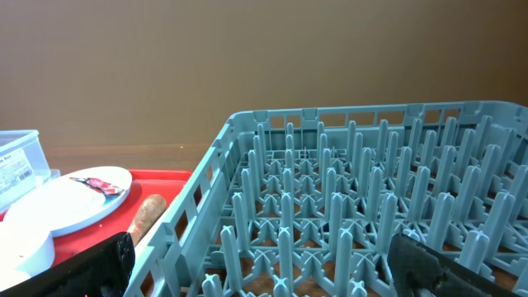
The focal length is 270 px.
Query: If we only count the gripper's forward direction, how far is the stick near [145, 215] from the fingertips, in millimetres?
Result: 233mm
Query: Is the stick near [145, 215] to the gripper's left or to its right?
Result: Left
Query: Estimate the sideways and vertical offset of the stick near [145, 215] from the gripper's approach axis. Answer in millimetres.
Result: Left by 167mm, then down by 175mm
